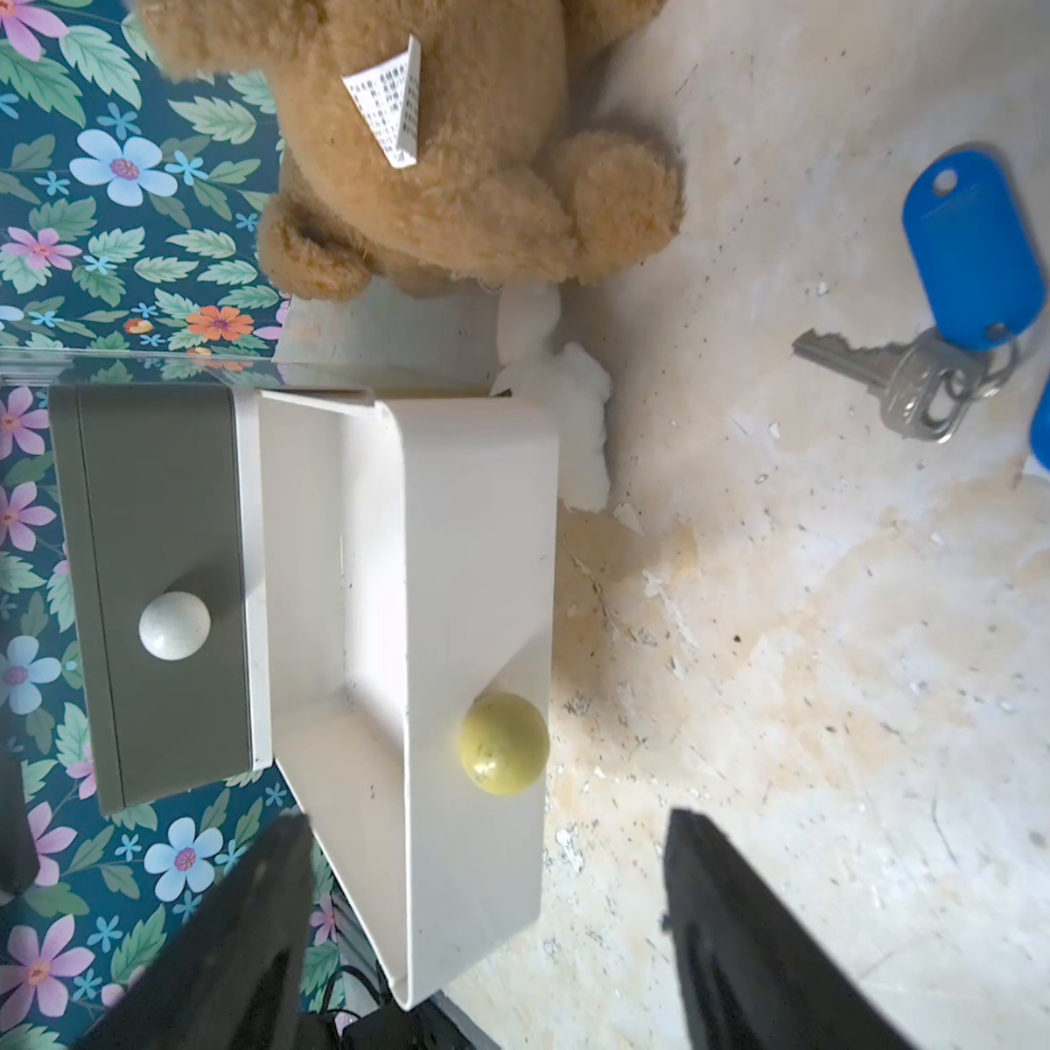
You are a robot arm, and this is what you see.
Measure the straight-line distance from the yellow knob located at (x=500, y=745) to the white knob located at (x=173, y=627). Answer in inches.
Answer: 6.7 inches
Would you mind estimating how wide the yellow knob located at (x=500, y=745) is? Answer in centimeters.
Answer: 2.8 centimeters
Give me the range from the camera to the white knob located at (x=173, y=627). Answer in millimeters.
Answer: 267 millimeters
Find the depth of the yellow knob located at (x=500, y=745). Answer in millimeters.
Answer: 179 millimeters
